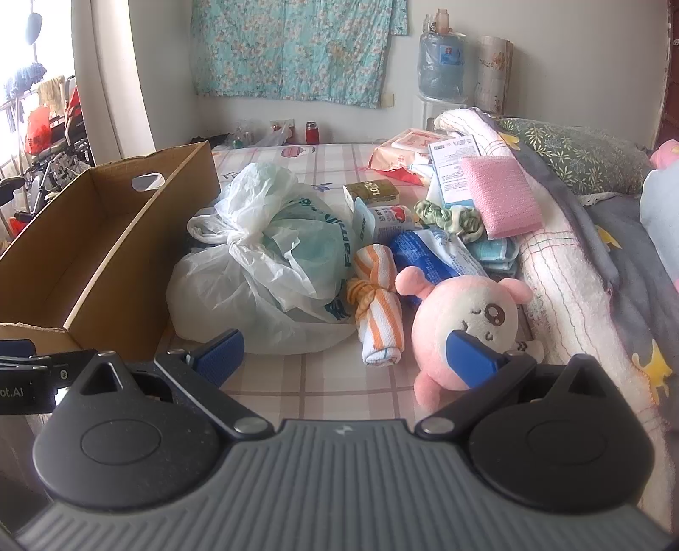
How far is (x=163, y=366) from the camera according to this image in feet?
0.250

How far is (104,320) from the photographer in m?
0.196

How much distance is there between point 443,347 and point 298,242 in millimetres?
142

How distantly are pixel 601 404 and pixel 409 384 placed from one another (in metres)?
0.192

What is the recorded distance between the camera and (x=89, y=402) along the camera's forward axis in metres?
0.052

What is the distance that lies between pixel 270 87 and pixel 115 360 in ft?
7.287

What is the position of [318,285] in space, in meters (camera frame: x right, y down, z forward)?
(-0.022, 0.015, 0.251)

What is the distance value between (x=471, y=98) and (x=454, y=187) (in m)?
1.712

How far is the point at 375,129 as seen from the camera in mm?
2014

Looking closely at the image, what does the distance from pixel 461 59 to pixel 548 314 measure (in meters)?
1.734

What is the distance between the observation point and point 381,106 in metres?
1.894

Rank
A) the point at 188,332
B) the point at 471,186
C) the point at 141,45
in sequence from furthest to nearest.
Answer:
the point at 141,45 > the point at 471,186 > the point at 188,332

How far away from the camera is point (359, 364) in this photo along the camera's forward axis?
25.3 centimetres

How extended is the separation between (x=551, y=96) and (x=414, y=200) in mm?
1982

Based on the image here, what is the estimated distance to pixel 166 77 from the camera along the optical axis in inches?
59.92

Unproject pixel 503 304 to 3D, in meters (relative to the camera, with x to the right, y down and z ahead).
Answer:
(0.110, 0.026, 0.203)

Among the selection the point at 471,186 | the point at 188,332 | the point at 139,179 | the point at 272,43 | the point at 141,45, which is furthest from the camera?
the point at 272,43

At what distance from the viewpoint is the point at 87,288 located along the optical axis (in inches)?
7.15

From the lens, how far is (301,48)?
1661 mm

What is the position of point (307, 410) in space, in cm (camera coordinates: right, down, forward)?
(-3.0, 10.8, 22.2)

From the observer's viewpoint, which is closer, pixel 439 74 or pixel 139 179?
pixel 139 179

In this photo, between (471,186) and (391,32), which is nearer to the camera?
(471,186)

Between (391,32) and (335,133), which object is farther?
(335,133)
